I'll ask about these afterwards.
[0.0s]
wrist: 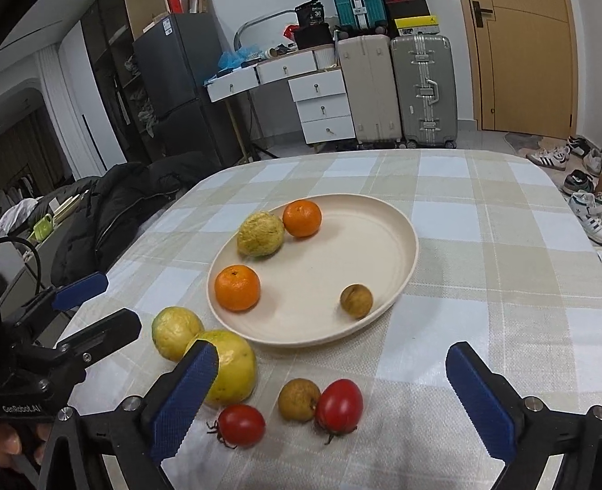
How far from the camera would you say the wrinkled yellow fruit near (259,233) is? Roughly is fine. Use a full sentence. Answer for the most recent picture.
The wrinkled yellow fruit near (259,233) lies at roughly 28 centimetres from the camera.
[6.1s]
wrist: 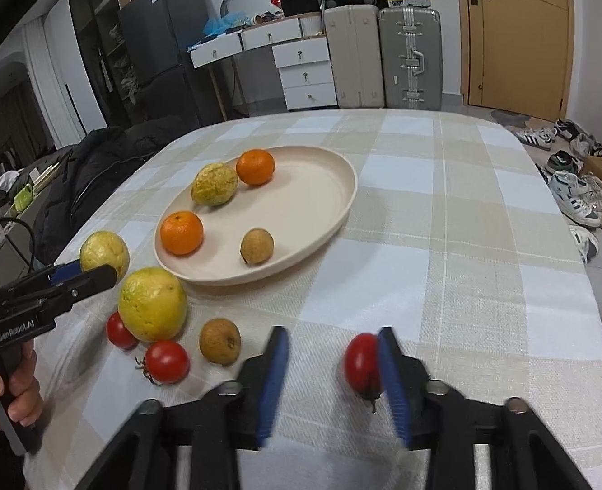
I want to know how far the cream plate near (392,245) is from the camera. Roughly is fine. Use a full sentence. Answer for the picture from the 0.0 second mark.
Looking through the camera, the cream plate near (392,245) is about 26 centimetres away.
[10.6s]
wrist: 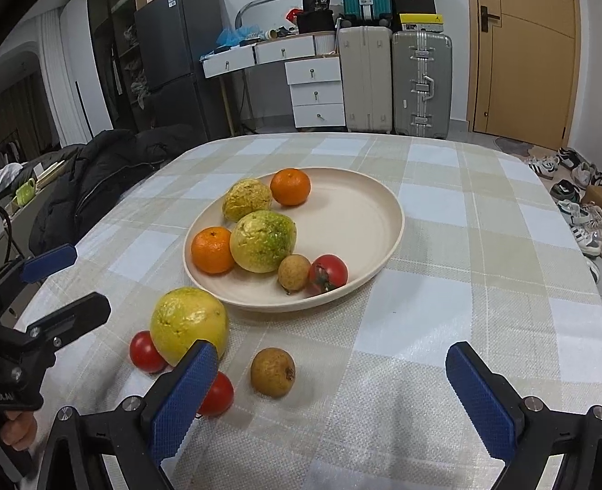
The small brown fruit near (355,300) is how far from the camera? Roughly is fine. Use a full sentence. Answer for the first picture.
Measured from the camera, the small brown fruit near (355,300) is 20 centimetres away.
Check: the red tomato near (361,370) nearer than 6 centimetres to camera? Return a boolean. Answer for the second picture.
False
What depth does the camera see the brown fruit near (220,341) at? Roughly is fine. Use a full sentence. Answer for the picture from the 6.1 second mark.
The brown fruit near (220,341) is at a depth of 16 centimetres.
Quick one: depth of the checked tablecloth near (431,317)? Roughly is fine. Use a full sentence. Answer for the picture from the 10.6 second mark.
Looking through the camera, the checked tablecloth near (431,317) is about 18 centimetres away.
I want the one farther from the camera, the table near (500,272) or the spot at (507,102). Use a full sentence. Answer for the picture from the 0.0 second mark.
When the table near (500,272) and the spot at (507,102) are compared by camera distance, the farther is the spot at (507,102).
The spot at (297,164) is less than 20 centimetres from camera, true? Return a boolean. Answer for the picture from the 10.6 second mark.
False
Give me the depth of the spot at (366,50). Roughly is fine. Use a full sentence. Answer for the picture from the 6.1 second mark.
The spot at (366,50) appears at a camera distance of 161 centimetres.
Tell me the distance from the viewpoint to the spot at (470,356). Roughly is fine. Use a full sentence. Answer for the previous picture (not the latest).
The spot at (470,356) is at a depth of 13 centimetres.
